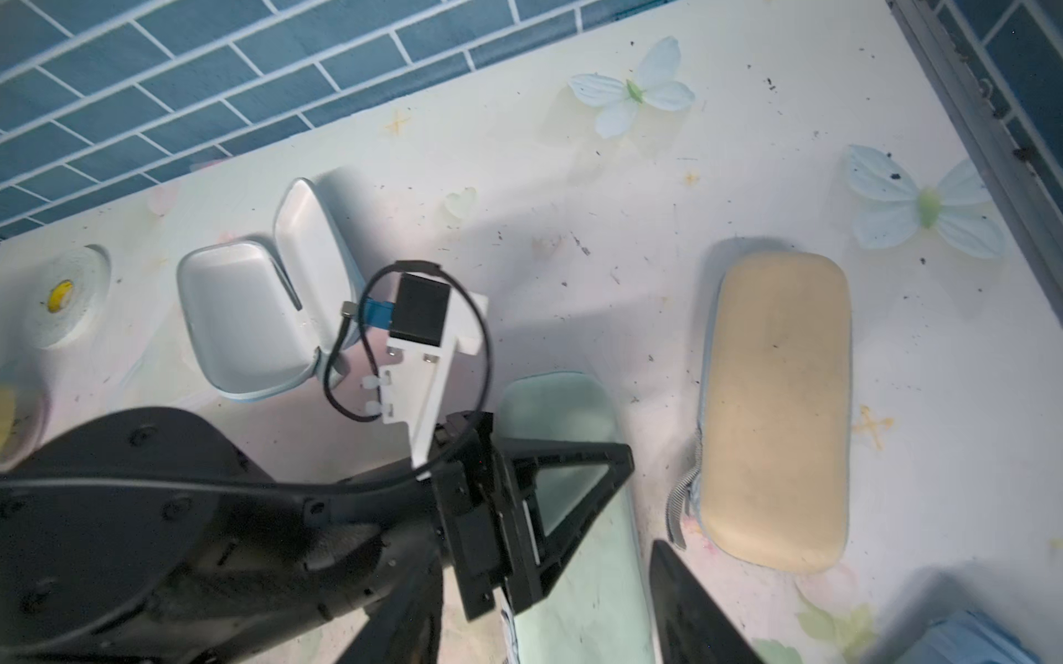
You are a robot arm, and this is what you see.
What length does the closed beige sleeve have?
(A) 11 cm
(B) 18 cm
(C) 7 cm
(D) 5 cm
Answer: (B) 18 cm
